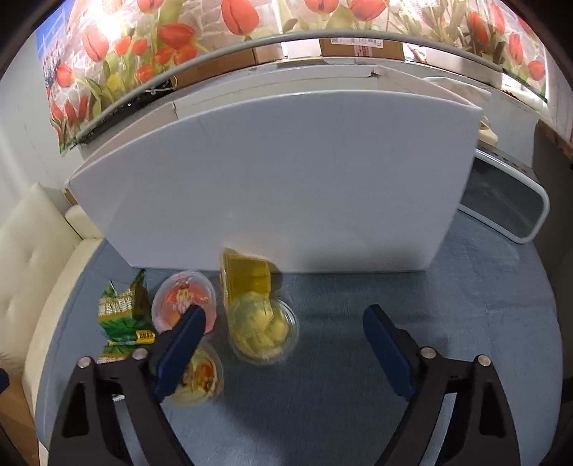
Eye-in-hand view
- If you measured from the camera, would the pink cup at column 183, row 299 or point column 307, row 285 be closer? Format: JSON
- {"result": "pink cup at column 183, row 299"}
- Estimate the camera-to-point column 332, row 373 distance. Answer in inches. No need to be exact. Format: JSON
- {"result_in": 4}
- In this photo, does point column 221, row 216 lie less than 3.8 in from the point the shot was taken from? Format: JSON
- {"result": false}
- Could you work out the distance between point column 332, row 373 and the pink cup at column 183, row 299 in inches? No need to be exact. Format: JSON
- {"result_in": 4}
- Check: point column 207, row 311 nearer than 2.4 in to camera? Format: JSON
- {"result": false}
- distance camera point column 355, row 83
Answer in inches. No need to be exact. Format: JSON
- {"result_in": 8}
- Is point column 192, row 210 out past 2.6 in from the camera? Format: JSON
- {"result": true}
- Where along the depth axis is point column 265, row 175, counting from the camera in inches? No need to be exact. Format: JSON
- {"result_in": 4}
